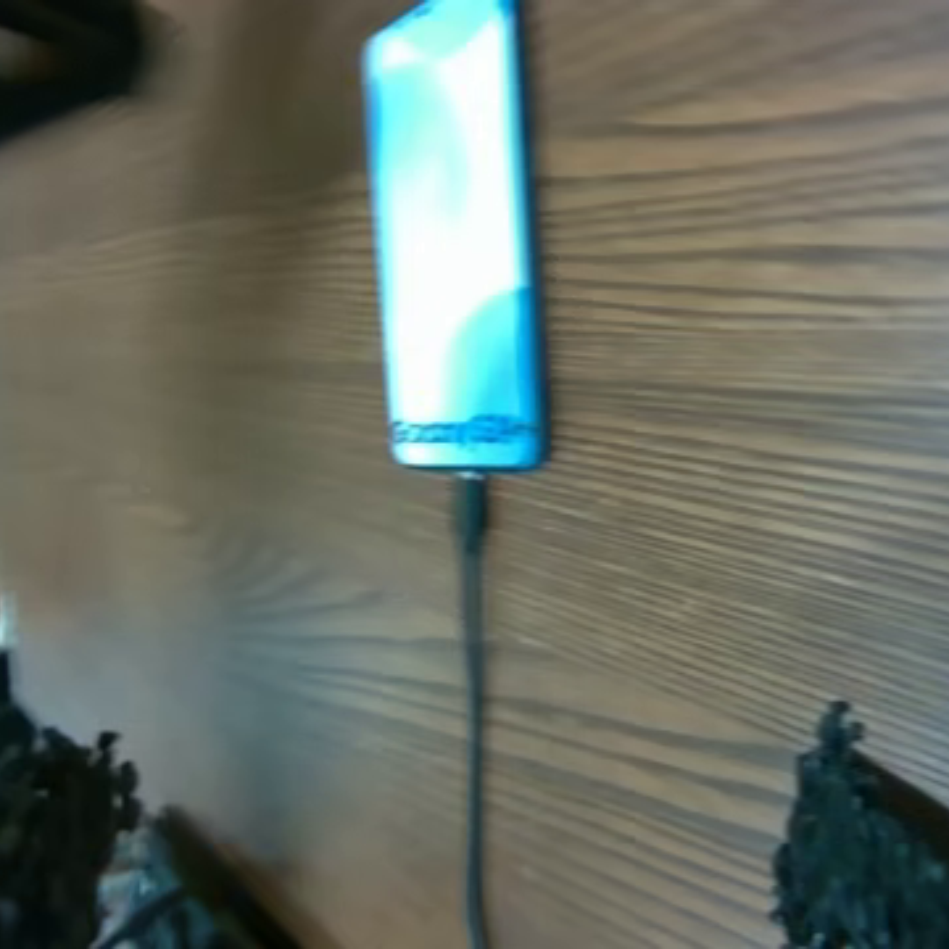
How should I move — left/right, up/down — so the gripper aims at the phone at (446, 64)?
Move the gripper 0.6 centimetres to the left and 7.6 centimetres up.
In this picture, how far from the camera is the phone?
27.9 centimetres from the camera.
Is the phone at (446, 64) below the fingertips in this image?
No.
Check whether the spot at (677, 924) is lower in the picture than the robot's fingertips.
Yes.
